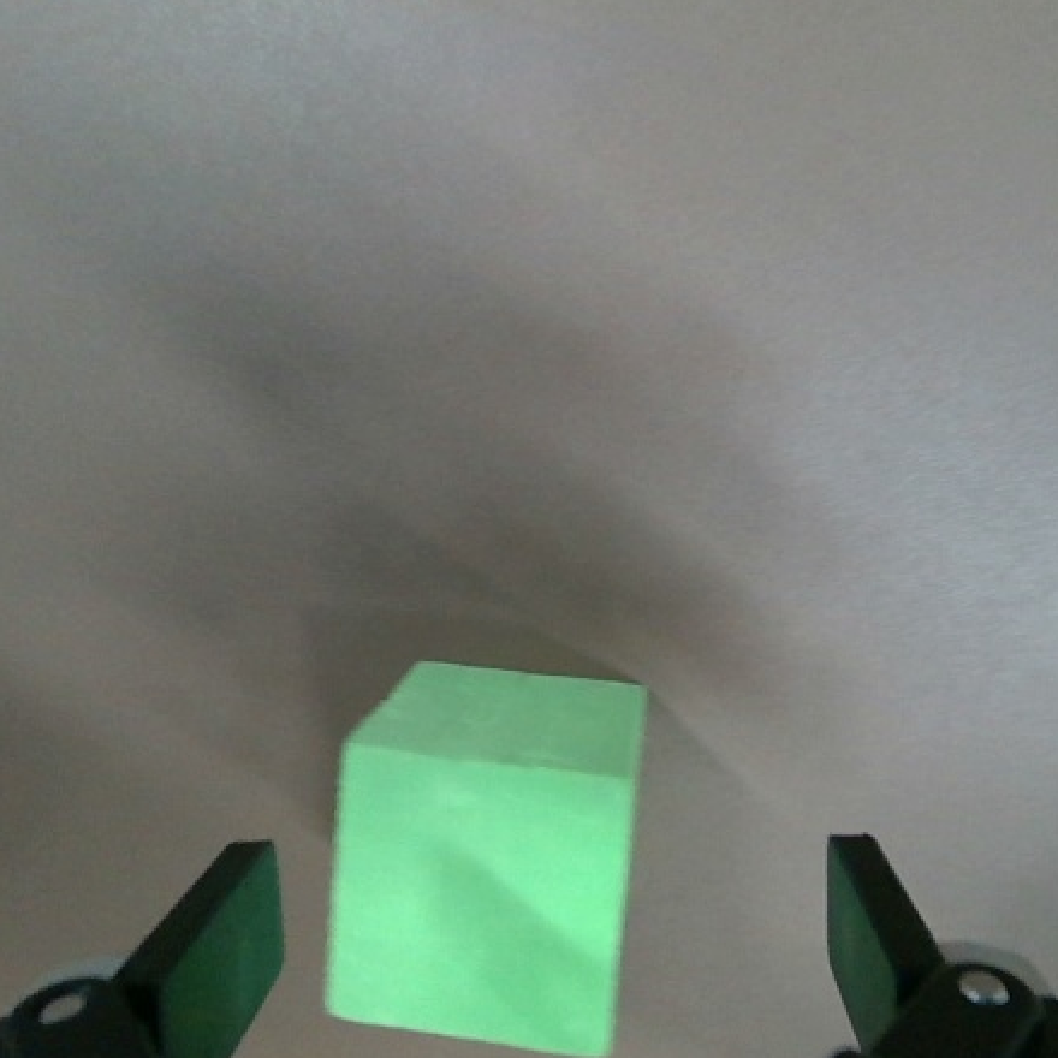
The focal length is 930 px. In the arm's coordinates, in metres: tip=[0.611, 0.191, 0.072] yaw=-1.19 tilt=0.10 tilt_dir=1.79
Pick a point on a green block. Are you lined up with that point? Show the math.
Green block: pixel (491, 780)
Going straight down, the gripper lands at: (568, 807)
Error right in the image ≈ -0.016 m
Error up in the image ≈ 0.004 m
Image right, in the arm's axes = (cos(yaw), sin(yaw)) = (cos(-1.19), sin(-1.19)) = (0.372, -0.928)
Image up, in the arm's axes = (-sin(yaw), cos(yaw)) = (0.928, 0.372)
Move = error right * image right + error up * image up = -0.016 * (0.372, -0.928) + 0.004 * (0.928, 0.372) = (-0.002, 0.016) m
New position = tip + move = (0.611, 0.191) + (-0.002, 0.016) = (0.609, 0.207) m
Distance to move = sqrt((-0.002)^2 + 0.016^2) = 0.016 m
Lined up (within 0.02 m)? 0.016 < 0.02, so yes
